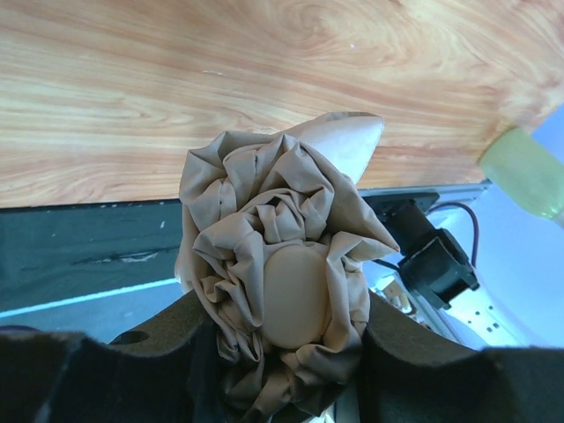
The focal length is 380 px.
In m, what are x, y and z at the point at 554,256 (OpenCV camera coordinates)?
(0.506, 0.084, 0.689)

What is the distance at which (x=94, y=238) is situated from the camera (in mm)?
305

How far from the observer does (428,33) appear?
317 millimetres

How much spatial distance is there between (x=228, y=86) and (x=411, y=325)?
0.219 metres

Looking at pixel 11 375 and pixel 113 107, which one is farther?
pixel 113 107

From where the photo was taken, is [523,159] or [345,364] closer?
[345,364]

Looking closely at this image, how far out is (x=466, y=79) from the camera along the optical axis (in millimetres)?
405

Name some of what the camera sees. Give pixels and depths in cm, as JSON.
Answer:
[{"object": "crumpled canopy", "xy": [278, 203], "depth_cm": 9.8}, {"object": "pale green bottle", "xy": [536, 174], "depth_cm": 55.4}]

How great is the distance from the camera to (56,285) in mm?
322

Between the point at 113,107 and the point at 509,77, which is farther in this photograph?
the point at 509,77

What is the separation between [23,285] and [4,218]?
7.9 cm

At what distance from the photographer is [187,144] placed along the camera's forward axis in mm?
282

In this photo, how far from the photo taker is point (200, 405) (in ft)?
0.236

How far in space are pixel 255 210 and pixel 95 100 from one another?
0.173m

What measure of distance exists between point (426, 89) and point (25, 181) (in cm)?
35.3

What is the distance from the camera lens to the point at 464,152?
56.1 centimetres

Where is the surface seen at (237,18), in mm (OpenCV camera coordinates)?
(-26, -114, 224)

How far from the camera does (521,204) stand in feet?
1.918
